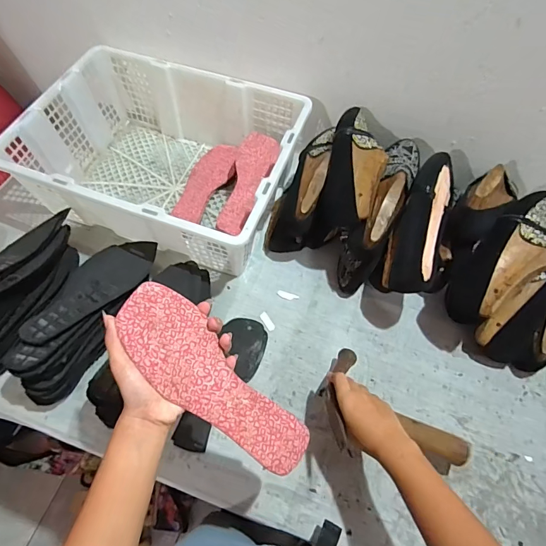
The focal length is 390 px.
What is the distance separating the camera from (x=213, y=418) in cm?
39.1

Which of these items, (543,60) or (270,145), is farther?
(270,145)

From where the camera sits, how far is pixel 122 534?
335 mm

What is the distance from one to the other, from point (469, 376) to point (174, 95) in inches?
30.45

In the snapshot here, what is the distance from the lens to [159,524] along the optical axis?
1.08m

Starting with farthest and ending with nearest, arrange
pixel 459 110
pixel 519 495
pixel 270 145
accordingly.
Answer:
pixel 270 145
pixel 459 110
pixel 519 495

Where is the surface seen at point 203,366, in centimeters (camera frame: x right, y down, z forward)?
(-7.2, 9.7, 40.1)

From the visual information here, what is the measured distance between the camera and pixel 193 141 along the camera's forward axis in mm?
880

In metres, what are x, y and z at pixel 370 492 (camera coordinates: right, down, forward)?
(0.136, 0.309, 0.544)

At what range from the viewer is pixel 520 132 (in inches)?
25.88

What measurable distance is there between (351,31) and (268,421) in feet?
1.99

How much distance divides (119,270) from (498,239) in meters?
0.61

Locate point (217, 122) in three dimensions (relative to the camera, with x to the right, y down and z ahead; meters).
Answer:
(-0.118, -0.322, 0.826)

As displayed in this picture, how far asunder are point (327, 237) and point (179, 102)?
1.422 feet

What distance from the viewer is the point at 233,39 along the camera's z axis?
690 millimetres

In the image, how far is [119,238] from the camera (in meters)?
0.71

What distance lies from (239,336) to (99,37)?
2.319 ft

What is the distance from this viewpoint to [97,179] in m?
0.83

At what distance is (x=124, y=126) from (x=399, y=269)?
0.71m

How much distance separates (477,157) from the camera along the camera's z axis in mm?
723

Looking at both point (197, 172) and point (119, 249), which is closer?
point (119, 249)

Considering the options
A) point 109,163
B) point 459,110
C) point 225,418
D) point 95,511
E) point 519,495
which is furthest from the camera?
point 109,163

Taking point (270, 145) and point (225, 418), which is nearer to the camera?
point (225, 418)
